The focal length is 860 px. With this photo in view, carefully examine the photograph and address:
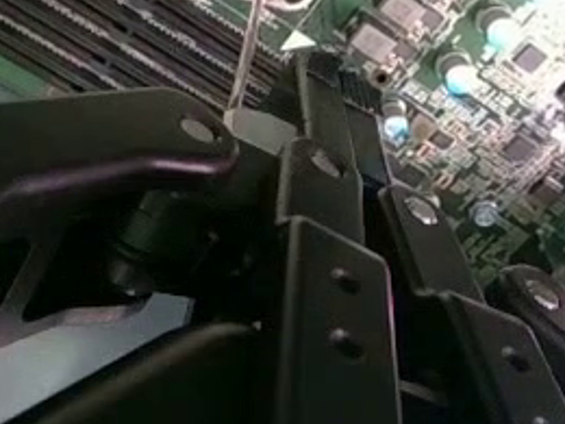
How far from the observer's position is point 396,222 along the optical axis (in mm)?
124

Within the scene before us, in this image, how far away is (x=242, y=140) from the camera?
0.126 m

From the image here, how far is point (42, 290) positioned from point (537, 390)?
58 millimetres

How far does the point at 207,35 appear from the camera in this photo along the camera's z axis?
207 millimetres

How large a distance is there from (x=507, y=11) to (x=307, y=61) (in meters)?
0.069

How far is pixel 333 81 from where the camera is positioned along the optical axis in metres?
0.156

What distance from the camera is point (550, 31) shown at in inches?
8.29

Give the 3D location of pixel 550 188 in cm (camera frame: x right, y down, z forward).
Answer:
(7.3, -0.7, 23.8)

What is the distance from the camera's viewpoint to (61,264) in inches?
4.22

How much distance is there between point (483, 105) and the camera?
0.730ft

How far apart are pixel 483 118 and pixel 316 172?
11.6cm

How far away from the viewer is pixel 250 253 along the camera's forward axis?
11.0 centimetres

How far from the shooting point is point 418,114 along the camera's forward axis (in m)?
0.222

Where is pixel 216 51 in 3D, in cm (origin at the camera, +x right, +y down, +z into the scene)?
(-1.6, -4.0, 20.9)

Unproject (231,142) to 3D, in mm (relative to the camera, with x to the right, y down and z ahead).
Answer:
(-7, -10, 117)
